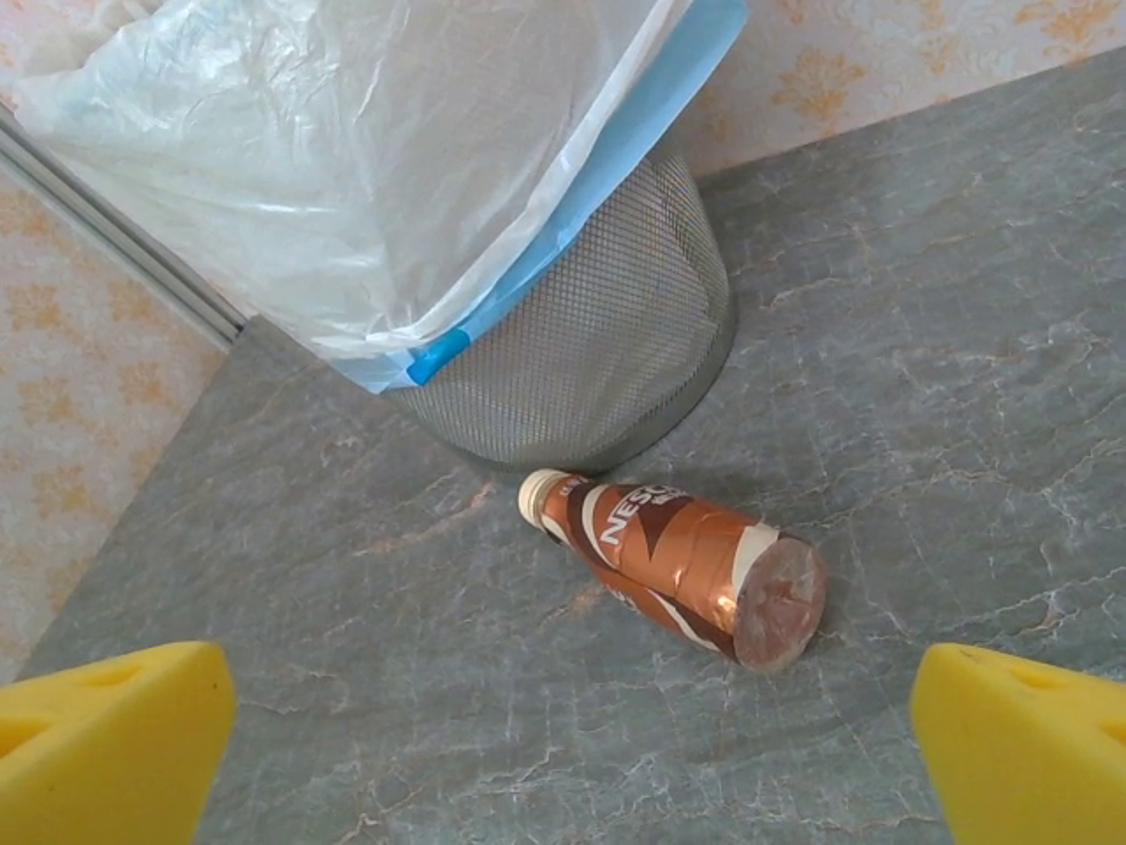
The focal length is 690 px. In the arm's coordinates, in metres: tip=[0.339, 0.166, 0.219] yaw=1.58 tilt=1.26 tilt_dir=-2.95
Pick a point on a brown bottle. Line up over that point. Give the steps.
Brown bottle: pixel (736, 585)
Where the gripper would land: below the picture
Error right in the picture: about -0.009 m
Error up in the picture: about 0.084 m
Picture right, in the arm's axes = (cos(yaw), sin(yaw)) = (cos(1.58), sin(1.58)) = (-0.009, 1.000)
Picture up, in the arm's axes = (-sin(yaw), cos(yaw)) = (-1.000, -0.009)
Move = error right * picture right + error up * picture up = -0.009 * (-0.009, 1.000) + 0.084 * (-1.000, -0.009) = (-0.084, -0.010) m
Target = tip + move = (0.339, 0.166) + (-0.084, -0.010) = (0.255, 0.156) m
Length of the move = sqrt((-0.084)^2 + (-0.010)^2) = 0.085 m
Already lined up (within 0.02 m)? 0.085 >= 0.02, so no
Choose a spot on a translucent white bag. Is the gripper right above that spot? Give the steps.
Translucent white bag: pixel (349, 159)
Where the gripper would land: below the picture
Error right in the picture: about -0.065 m
Error up in the picture: about 0.171 m
Picture right, in the arm's axes = (cos(yaw), sin(yaw)) = (cos(1.58), sin(1.58)) = (-0.009, 1.000)
Picture up, in the arm's axes = (-sin(yaw), cos(yaw)) = (-1.000, -0.009)
Move = error right * picture right + error up * picture up = -0.065 * (-0.009, 1.000) + 0.171 * (-1.000, -0.009) = (-0.170, -0.067) m
Target = tip + move = (0.339, 0.166) + (-0.170, -0.067) = (0.169, 0.099) m
Length of the move = sqrt((-0.170)^2 + (-0.067)^2) = 0.183 m
Lined up (within 0.02 m)? 0.183 >= 0.02, so no
